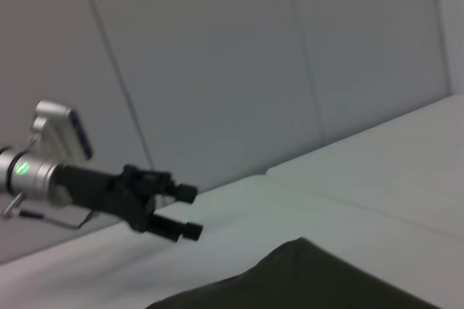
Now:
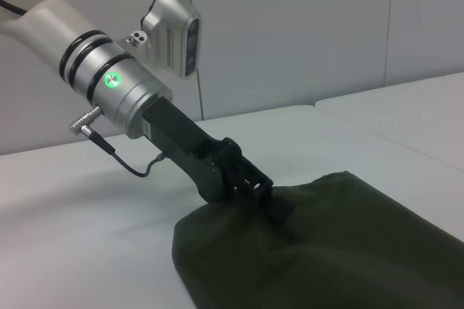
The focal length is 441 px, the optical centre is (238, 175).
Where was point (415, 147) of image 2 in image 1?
[357, 201]
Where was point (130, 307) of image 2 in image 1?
out of view
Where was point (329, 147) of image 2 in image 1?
[282, 215]
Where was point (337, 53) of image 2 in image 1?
[277, 124]
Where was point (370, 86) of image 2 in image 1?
[314, 146]
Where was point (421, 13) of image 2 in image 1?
[344, 76]
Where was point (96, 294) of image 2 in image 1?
out of view
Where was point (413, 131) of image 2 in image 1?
[354, 185]
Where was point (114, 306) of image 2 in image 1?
out of view
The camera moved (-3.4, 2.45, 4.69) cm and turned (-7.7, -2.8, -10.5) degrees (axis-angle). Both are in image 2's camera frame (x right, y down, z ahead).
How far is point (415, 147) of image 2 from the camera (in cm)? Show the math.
In image 1: (357, 201)
Lens distortion: small
Corrected for the turn = (357, 201) rotated by (7.7, 2.8, 10.5) degrees = (379, 165)
Parallax in x = 379 - 415 = -36 px
Pixels from centre = 379 - 238 = 141 px
Depth = (focal length * move right - pixels from centre * move ahead) / parallax = (441 * (-3.4) - 141 * 4.69) / (-36) = (-1499.4 - 661.29) / (-36) = -2160.69 / (-36) = 60.0 cm
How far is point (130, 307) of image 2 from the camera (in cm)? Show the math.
In image 1: out of view, so can't triangulate
Depth: about 35.9 cm
